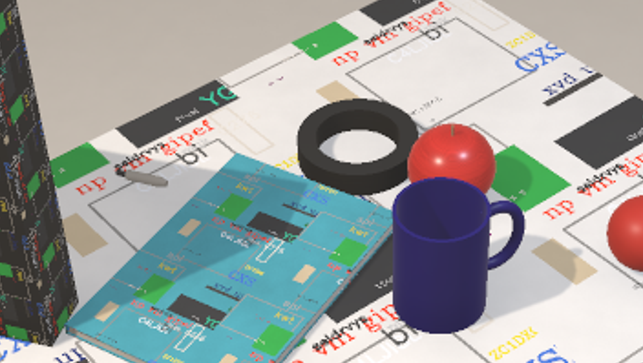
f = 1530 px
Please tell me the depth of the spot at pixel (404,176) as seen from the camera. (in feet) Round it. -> Approximately 4 ft
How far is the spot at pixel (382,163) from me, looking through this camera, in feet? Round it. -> Approximately 4 ft
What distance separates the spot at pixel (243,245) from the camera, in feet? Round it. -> Approximately 4 ft
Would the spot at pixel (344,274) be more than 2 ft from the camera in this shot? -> Yep
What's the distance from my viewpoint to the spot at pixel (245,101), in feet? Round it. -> Approximately 5 ft
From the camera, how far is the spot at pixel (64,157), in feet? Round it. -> Approximately 5 ft
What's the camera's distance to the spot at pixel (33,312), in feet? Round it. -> Approximately 4 ft
